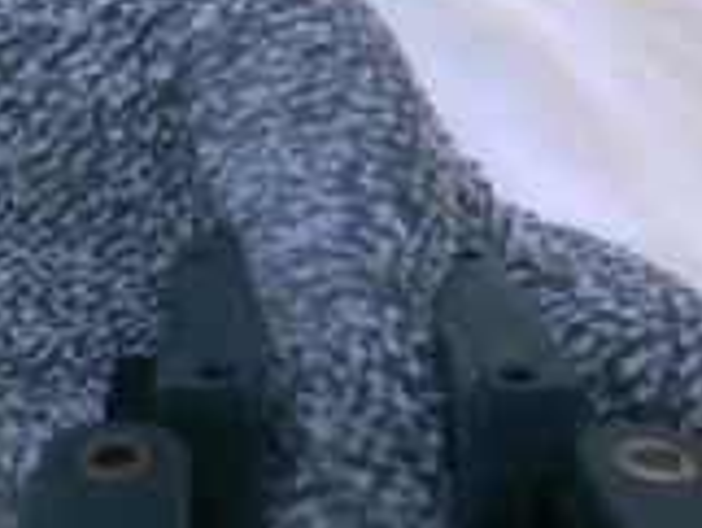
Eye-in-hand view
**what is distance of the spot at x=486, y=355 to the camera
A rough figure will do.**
75 millimeters or so.

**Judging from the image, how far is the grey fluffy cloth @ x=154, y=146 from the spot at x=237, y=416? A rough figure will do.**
37 millimeters

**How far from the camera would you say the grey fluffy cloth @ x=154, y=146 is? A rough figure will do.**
95 millimeters or so.

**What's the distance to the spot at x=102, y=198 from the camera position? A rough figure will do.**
95 millimeters from the camera.

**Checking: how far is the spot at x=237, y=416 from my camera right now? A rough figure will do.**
About 68 millimeters.

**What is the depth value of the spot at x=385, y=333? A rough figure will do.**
That's 81 millimeters.

